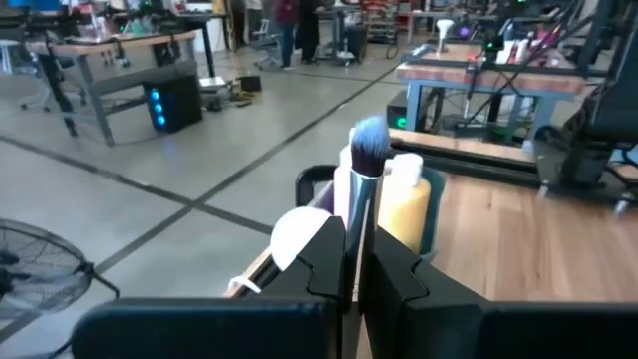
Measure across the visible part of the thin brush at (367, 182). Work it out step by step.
Physical size ≈ 4.7 cm
Edge pixels: (361, 297), (372, 117)
Apparent size = √((372 - 361)² + (297 - 117)²) = 180 px
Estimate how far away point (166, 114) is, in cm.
317.2
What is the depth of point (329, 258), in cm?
7.5
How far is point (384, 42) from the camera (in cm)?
586.6
